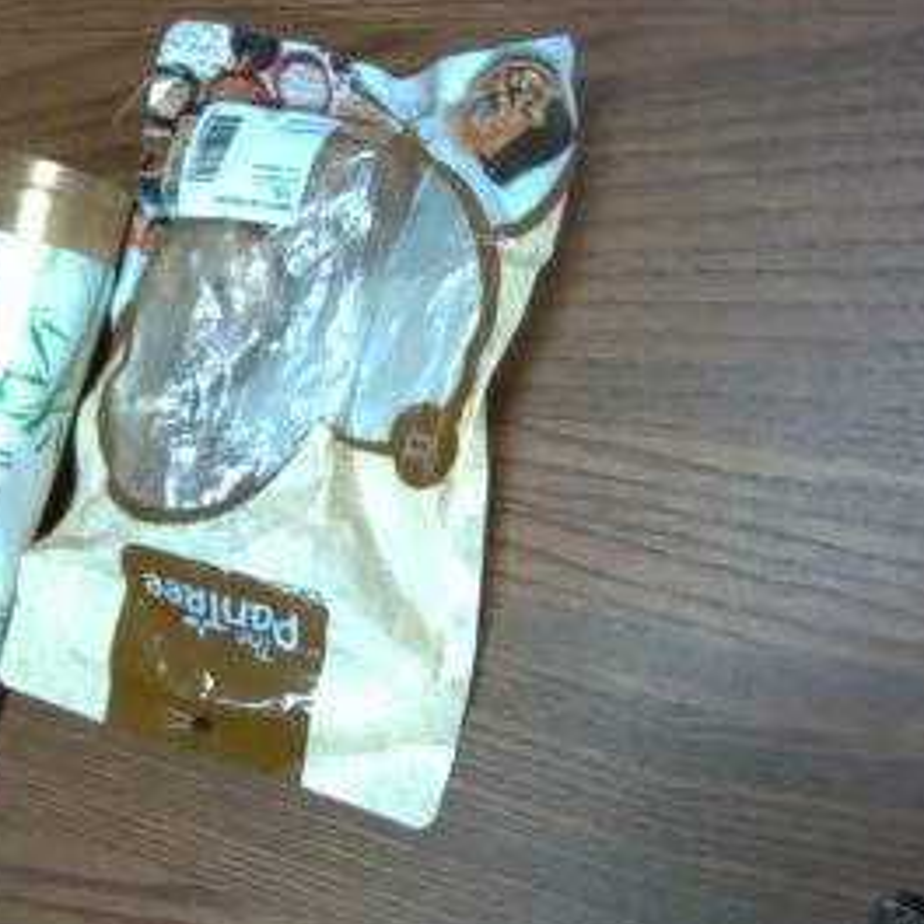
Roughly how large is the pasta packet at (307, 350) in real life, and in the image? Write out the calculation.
Actual size ≈ 21.8 cm
Endpoints: (217, 757), (370, 67)
Apparent size = sqrt((370 - 217)^2 + (757 - 67)^2) = 707 px
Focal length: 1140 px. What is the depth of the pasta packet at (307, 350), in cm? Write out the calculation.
Distance = focal length * actual size / apparent size = 1140 * 21.8 / 707 = 35.2 cm
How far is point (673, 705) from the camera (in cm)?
31.5
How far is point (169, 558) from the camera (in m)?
0.355
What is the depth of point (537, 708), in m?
0.330
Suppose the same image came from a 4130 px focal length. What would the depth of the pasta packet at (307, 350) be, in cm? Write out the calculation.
Distance = focal length * actual size / apparent size = 4130 * 21.8 / 707 = 127.3 cm
